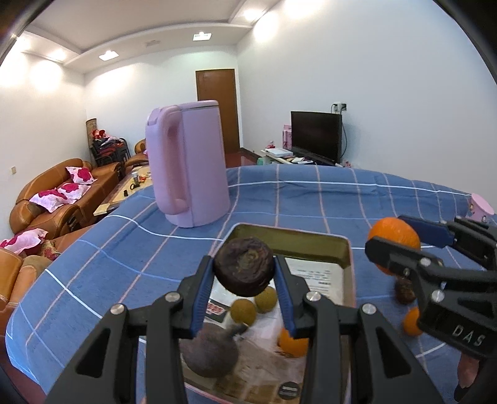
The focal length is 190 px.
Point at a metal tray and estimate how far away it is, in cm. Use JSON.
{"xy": [348, 248], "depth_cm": 19.4}
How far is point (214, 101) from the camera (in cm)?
27.9
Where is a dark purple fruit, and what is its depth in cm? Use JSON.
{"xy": [209, 352], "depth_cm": 10.5}
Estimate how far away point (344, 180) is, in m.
0.369
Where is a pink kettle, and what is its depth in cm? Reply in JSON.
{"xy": [189, 164], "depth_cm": 28.4}
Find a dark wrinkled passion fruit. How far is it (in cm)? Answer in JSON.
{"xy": [244, 265], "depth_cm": 10.8}
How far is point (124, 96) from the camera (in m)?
2.890
